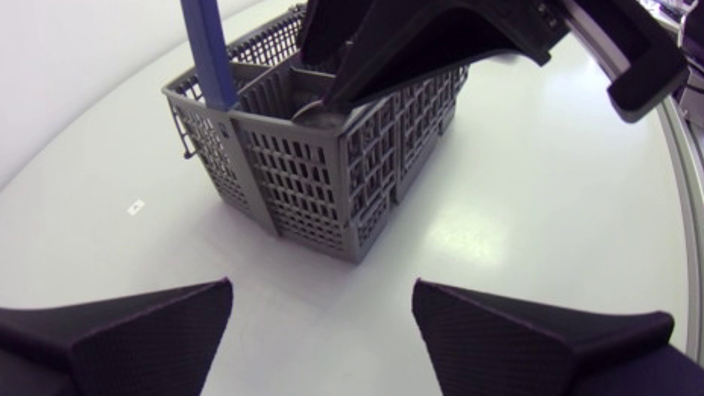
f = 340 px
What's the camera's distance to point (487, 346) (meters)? 0.073 metres
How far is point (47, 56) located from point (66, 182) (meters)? 0.280 metres
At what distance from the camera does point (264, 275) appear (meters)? 0.236 metres
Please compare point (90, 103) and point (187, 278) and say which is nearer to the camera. Point (187, 278)
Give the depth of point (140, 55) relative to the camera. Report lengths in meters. 0.567 metres
